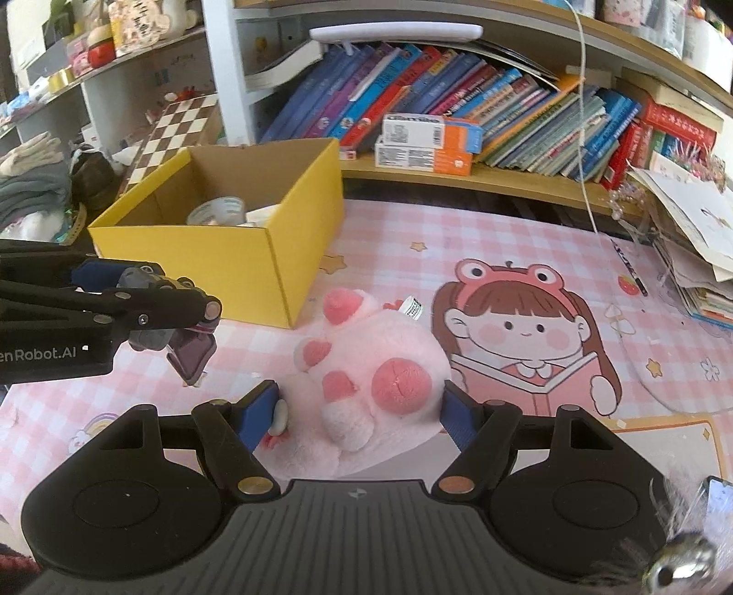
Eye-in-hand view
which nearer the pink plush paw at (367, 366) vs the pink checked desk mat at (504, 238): the pink plush paw
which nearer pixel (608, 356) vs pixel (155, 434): pixel (155, 434)
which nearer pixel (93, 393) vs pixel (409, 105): pixel (93, 393)
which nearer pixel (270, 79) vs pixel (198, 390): pixel (198, 390)
